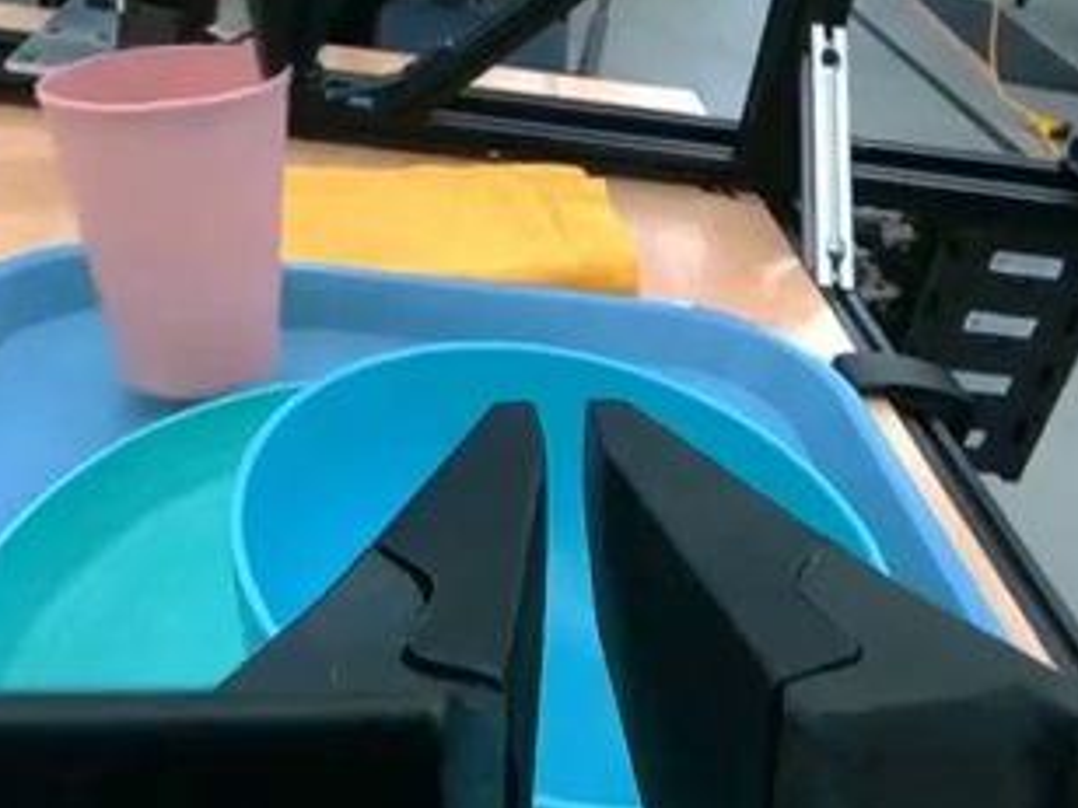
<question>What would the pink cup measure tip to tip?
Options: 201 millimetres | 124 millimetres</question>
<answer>124 millimetres</answer>
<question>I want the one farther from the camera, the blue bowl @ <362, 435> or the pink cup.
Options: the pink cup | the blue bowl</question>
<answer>the pink cup</answer>
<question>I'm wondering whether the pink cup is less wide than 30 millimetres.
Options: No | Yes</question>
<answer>No</answer>
